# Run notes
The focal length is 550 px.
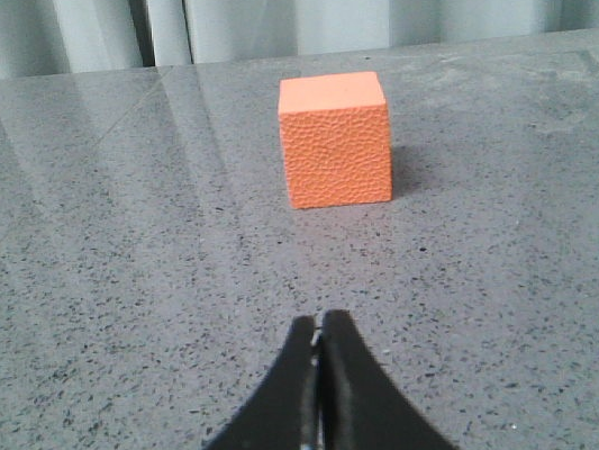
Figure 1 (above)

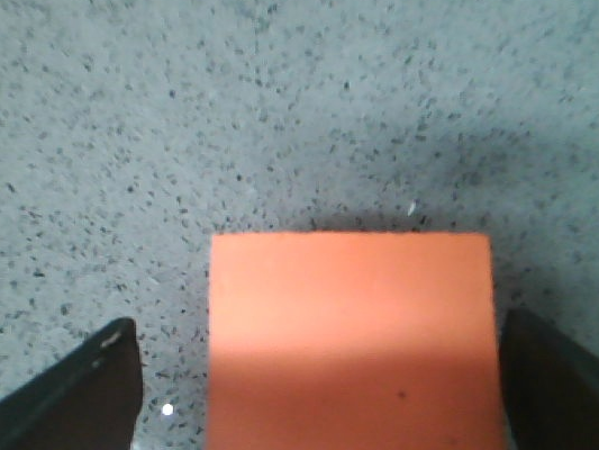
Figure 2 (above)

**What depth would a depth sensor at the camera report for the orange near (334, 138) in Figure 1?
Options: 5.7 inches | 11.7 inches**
11.7 inches

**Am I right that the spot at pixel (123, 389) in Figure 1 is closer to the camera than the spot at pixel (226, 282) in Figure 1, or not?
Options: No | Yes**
Yes

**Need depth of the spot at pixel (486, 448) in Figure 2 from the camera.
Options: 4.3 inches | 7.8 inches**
4.3 inches

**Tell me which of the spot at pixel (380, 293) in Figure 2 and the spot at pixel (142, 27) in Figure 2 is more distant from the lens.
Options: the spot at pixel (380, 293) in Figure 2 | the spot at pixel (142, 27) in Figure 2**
the spot at pixel (142, 27) in Figure 2

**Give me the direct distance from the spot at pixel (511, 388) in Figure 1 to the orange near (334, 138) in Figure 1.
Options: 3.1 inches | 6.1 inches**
6.1 inches

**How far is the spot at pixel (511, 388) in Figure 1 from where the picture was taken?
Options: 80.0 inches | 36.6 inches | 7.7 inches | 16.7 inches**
7.7 inches

